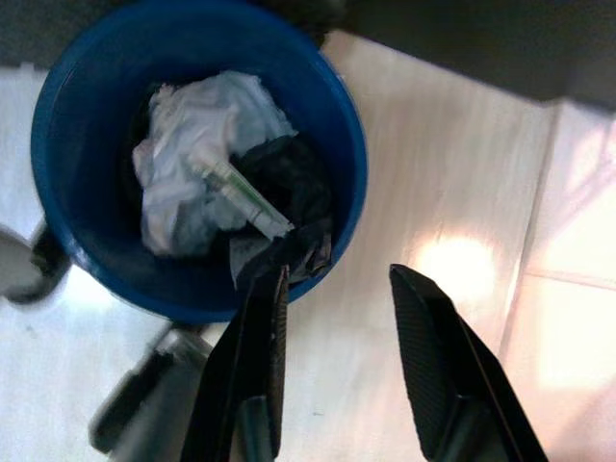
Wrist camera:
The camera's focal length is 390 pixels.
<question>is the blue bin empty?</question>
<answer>No, there's stuff in it.</answer>
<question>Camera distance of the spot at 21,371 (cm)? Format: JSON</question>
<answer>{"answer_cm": 57.7}</answer>
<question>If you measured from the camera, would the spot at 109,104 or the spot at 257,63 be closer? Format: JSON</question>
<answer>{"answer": "spot at 109,104"}</answer>
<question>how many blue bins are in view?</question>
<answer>Just one.</answer>
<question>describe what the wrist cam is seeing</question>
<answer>A round blue bin sits on a pale, shiny floor, holding crumpled white and black plastic with a green-and-white item on top. Two dark gripper fingers reach in from the bottom edge, and a bright light reflects off the floor to the right.</answer>
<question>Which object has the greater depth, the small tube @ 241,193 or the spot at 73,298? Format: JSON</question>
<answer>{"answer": "spot at 73,298"}</answer>
